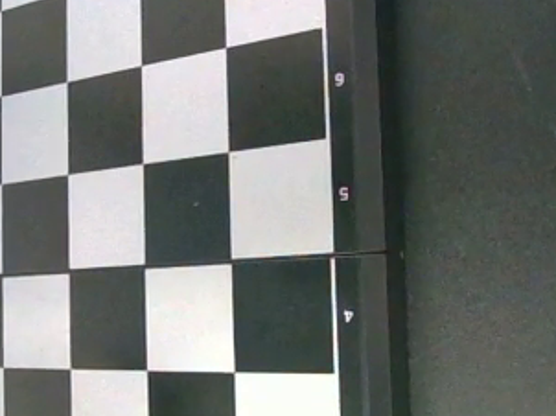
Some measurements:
Query: Estimate the distance between the camera and the point at (450, 247). Answer in a sentence.
Result: In this image, the depth of the point at (450, 247) is roughly 0.196 m.
Query: From where this photo was taken, how far away is the point at (332, 392)? Tell me briefly.
Result: The point at (332, 392) sits 0.192 m from the camera.
Query: Distance of the point at (107, 370) from the lens? Answer in a sentence.
Result: Judging by eye, the point at (107, 370) is 0.228 m from the camera.
Query: Is the point at (532, 356) more distant from the camera than 0.13 m?
Result: yes
Query: What's the depth of the point at (486, 356) in this frame? Answer in a sentence.
Result: The camera's distance to the point at (486, 356) comes out to 0.188 m.
Query: For the point at (210, 359) and the point at (19, 358), whose distance to the camera is larger? Answer in a sentence.
Result: In this photo, of the point at (210, 359) and the point at (19, 358), the more distant one is the point at (19, 358).
Query: I need the actual distance from the point at (532, 356) to the point at (210, 359), not the on-screen one. Answer in a sentence.
Result: Measured point to point, the point at (532, 356) and the point at (210, 359) are 0.091 m apart.
